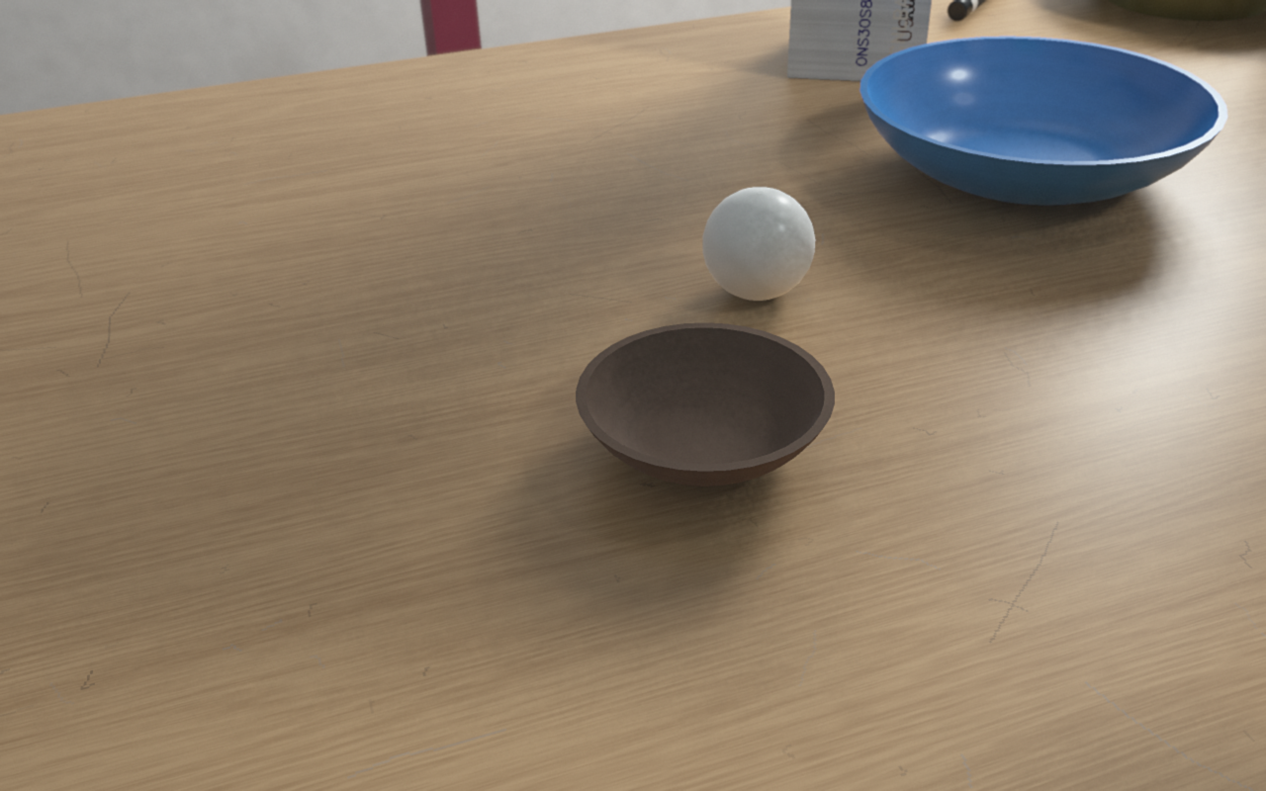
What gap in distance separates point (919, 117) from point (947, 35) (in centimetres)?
15.5

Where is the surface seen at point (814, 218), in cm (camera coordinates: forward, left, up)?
(47.5, -7.4, 7.2)

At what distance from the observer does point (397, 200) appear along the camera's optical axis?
499mm

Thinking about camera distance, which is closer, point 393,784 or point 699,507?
point 393,784

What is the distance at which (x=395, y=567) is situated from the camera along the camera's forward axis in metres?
0.313

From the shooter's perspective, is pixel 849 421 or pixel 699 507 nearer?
pixel 699 507

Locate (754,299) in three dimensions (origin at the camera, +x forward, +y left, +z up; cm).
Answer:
(41.2, -4.3, 3.4)

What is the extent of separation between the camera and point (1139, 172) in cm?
43.4

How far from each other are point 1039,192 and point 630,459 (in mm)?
221

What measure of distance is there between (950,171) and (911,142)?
1.9cm

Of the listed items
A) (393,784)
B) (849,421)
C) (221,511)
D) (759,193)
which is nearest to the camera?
(393,784)

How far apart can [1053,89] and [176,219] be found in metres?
0.394

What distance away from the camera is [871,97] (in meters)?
0.502

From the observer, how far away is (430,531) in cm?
32.4

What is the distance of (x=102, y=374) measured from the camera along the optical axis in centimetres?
39.4

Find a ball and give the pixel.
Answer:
(759, 243)

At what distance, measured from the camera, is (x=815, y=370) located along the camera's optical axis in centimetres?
34.9

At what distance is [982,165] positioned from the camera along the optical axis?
17.33 inches
